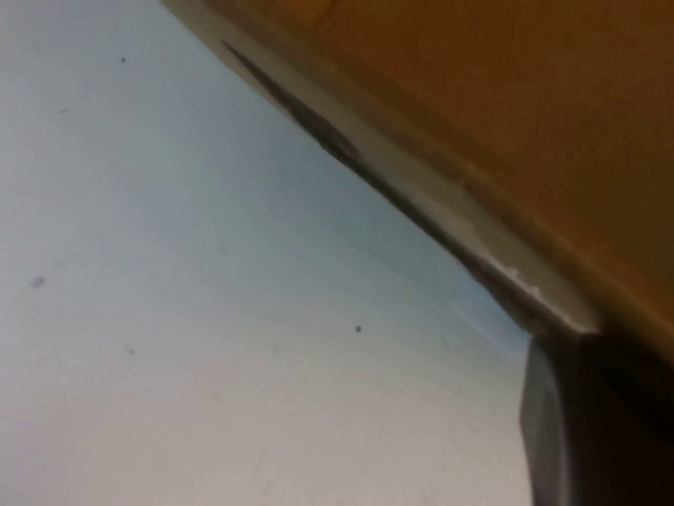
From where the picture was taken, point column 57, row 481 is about 35.3 centimeters away.
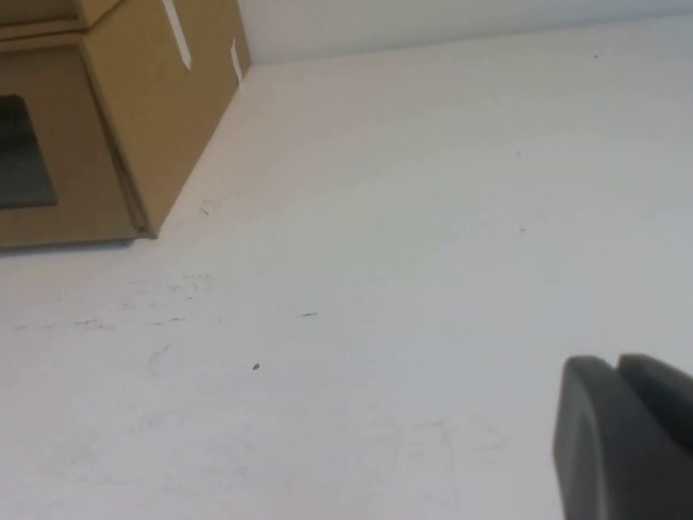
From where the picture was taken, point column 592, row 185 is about 48.1 centimeters away.
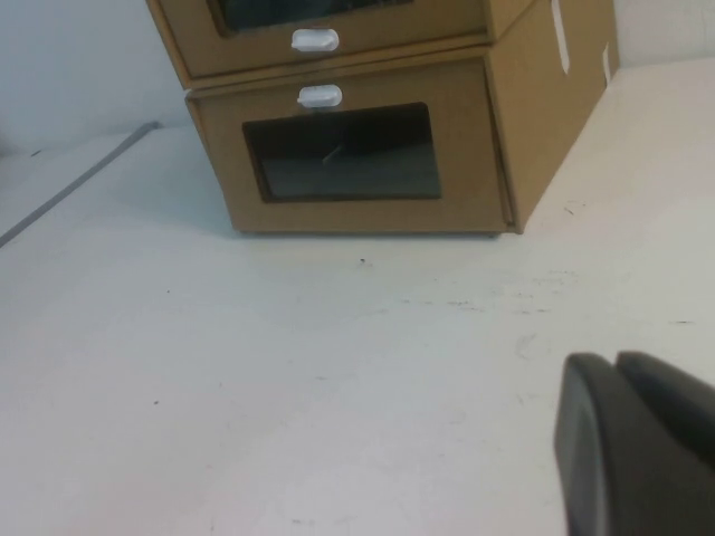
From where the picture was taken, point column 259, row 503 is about 36.0 centimeters away.
